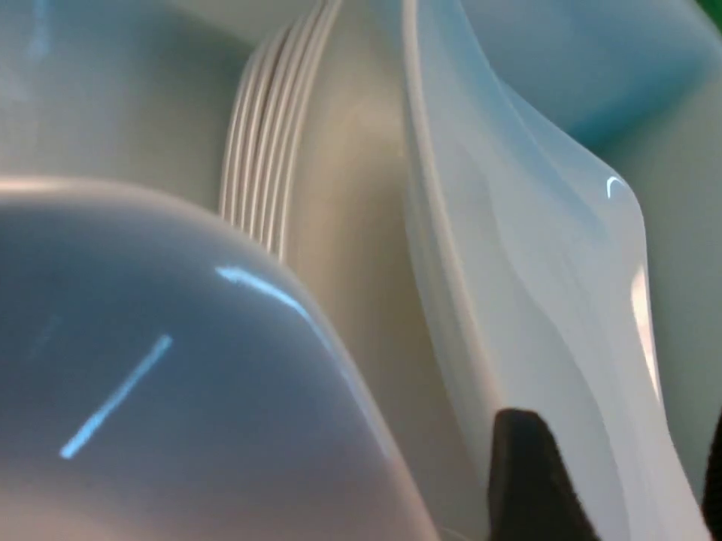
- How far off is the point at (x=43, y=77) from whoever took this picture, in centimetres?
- 25.7 cm
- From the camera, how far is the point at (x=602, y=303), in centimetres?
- 35.8 cm
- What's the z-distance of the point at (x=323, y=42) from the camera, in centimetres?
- 25.9 cm
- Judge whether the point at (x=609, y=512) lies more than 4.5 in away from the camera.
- yes
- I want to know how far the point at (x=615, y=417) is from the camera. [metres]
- 0.318 m
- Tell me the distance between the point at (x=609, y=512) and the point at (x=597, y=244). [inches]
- 6.0 in
